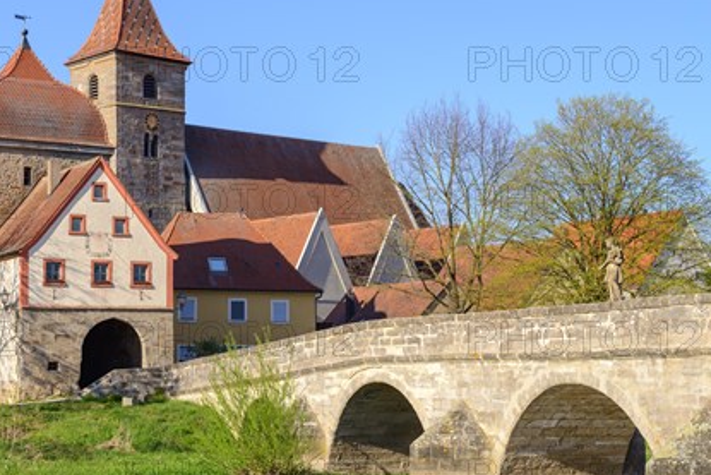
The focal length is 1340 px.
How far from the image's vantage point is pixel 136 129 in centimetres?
5347

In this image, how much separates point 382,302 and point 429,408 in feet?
88.0

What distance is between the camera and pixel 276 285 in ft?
156

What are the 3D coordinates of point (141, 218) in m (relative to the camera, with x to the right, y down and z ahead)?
(-6.73, -0.59, 41.77)

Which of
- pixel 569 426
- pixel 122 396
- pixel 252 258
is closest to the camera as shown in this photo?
pixel 569 426

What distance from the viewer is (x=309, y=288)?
48.2 meters

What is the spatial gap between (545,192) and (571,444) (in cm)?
1542

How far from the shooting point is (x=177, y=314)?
45.7m

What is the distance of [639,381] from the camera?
68.6 feet

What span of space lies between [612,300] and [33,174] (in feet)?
91.9

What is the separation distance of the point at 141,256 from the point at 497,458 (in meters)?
20.2

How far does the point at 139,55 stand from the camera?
53.7m

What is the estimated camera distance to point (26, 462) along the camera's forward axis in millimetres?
27578

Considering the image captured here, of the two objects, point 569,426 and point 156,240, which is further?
point 156,240

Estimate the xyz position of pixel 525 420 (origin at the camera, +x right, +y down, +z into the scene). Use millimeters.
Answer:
(2959, 3203, 23498)

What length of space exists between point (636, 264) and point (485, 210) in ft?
18.9

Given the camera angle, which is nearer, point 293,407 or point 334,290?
point 293,407

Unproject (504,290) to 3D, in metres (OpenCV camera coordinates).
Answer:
(4.48, 1.60, 40.49)

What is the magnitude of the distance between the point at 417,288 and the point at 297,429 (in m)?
26.7

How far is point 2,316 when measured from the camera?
4126cm

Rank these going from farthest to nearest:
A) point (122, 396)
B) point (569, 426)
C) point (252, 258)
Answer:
point (252, 258) > point (122, 396) > point (569, 426)

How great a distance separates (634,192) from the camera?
38266 millimetres

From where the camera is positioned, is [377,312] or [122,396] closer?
[122,396]
